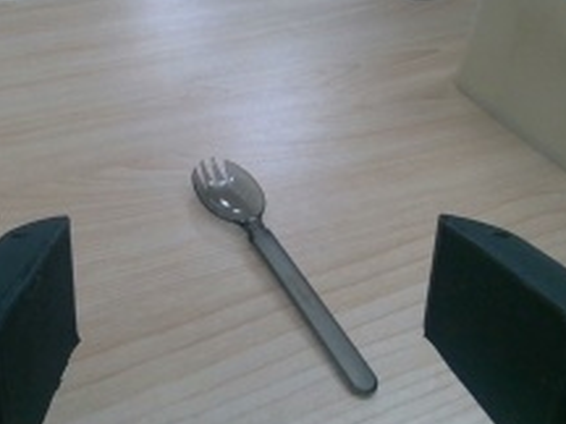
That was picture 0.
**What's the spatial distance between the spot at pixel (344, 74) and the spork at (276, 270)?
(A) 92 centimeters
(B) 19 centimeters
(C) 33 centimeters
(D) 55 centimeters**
(B) 19 centimeters

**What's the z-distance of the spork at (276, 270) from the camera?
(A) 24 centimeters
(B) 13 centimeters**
(A) 24 centimeters

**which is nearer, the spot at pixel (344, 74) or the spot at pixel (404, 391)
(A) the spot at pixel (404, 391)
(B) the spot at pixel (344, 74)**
(A) the spot at pixel (404, 391)

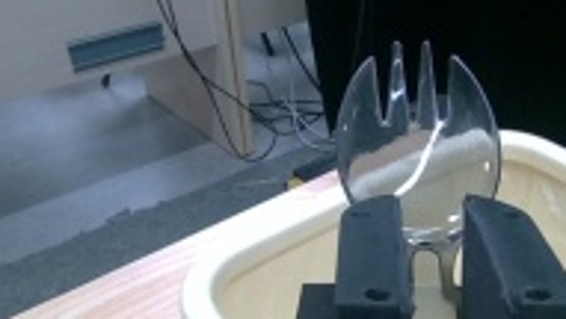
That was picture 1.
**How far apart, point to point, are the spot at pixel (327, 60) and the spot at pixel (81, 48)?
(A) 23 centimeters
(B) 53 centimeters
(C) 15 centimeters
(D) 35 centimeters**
(B) 53 centimeters

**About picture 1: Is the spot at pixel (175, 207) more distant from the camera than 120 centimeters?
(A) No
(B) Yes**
(B) Yes

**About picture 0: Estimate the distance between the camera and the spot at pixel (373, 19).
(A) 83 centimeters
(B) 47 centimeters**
(B) 47 centimeters

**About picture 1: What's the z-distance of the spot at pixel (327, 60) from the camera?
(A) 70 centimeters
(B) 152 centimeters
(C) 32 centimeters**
(B) 152 centimeters

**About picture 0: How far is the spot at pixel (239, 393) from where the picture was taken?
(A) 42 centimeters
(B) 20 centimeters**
(B) 20 centimeters

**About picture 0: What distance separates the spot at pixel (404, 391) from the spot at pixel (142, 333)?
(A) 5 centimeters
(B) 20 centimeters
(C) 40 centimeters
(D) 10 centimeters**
(D) 10 centimeters

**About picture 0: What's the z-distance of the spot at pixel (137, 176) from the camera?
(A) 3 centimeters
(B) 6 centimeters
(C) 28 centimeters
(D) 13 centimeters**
(C) 28 centimeters

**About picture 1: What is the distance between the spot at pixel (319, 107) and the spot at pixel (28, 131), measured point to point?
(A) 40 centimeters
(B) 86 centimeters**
(B) 86 centimeters

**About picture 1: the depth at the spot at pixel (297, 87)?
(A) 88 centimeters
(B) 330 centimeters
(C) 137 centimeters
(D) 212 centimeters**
(D) 212 centimeters

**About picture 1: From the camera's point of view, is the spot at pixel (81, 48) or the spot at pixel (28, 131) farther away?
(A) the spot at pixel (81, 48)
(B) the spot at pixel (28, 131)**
(B) the spot at pixel (28, 131)

